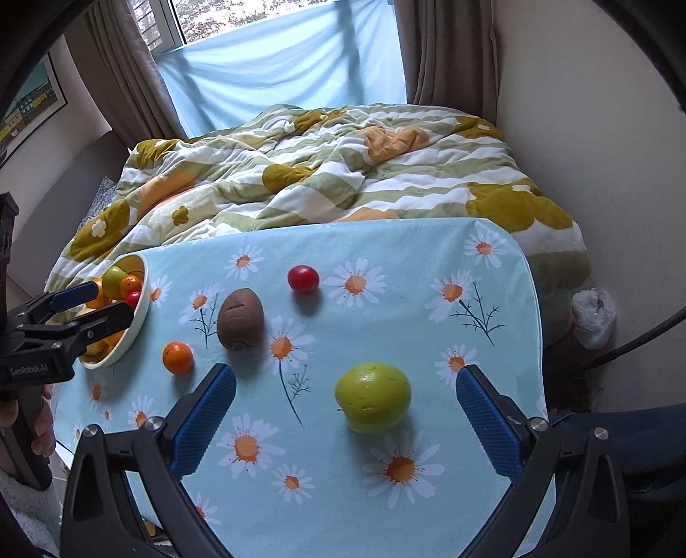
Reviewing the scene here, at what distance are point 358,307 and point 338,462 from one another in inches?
5.67

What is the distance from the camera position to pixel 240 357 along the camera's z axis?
245 mm

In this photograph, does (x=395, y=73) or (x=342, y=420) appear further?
(x=395, y=73)

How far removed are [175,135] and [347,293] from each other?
1580 millimetres

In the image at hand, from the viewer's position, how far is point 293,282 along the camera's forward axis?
260 mm

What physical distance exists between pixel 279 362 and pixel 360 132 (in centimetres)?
74.2

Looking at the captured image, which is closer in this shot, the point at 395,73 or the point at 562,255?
the point at 562,255

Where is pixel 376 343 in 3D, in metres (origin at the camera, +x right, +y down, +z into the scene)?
(0.030, 0.045, 0.233)

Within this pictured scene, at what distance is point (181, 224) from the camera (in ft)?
2.25

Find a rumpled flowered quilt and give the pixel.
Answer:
(326, 172)

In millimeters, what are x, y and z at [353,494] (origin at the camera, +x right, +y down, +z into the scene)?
(8, 159, 165)

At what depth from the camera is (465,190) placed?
50.0 cm

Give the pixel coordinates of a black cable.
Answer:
(633, 345)

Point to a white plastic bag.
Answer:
(594, 316)

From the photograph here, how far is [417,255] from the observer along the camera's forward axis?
0.28 metres

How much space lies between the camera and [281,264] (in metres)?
0.30

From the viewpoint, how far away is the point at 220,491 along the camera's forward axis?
172mm

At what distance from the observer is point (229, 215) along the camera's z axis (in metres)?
0.65

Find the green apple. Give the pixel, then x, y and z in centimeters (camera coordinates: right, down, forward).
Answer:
(373, 397), at (2.0, 6.8, 16.1)

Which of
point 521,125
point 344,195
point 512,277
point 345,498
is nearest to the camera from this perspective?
point 345,498

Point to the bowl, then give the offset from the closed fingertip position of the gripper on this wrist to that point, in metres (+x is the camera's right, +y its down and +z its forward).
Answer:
(139, 316), offset (-0.266, -0.007, 0.138)

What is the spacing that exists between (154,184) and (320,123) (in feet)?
2.24
